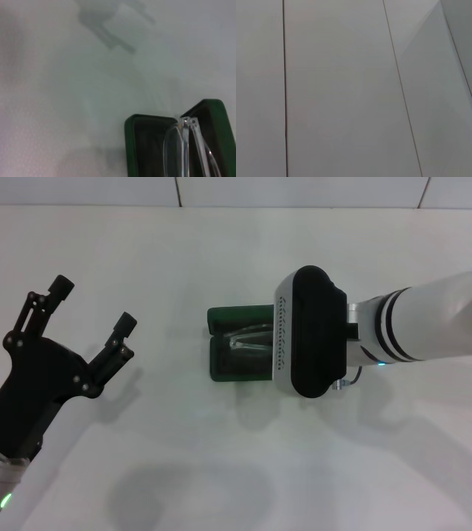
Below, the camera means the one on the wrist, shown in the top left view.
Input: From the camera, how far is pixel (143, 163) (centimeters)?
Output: about 22.0 centimeters
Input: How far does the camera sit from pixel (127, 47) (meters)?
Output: about 0.296 meters
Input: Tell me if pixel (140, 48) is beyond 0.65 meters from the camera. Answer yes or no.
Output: no
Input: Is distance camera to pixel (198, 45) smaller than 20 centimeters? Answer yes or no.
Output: no
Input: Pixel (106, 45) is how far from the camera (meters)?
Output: about 0.281 meters
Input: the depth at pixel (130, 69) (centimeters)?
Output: about 28.1 centimeters
